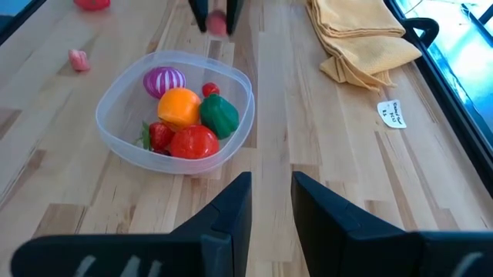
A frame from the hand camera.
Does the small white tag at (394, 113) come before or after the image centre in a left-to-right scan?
after
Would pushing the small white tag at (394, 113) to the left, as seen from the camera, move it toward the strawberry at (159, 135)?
yes
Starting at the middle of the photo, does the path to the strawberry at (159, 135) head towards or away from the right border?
away from
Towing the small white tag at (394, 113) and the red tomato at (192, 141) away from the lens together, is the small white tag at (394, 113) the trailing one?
no
